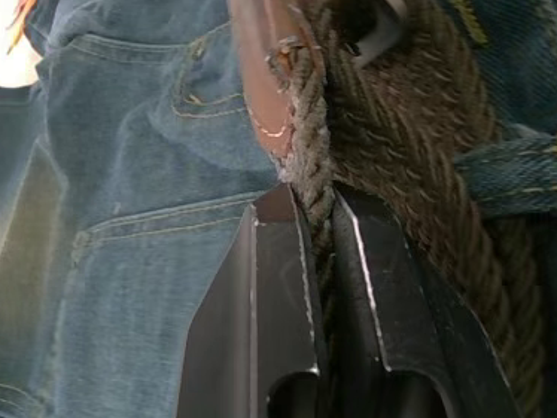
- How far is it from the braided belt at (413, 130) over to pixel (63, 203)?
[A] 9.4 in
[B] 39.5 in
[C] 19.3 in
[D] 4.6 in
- A
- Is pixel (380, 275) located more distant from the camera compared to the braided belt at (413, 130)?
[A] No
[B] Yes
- A
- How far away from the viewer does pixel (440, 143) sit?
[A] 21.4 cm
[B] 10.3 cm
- B
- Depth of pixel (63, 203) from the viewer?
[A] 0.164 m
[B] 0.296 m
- B
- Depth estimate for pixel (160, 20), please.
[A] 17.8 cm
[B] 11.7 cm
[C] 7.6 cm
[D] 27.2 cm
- D
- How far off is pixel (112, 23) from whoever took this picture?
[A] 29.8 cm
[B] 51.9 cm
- A
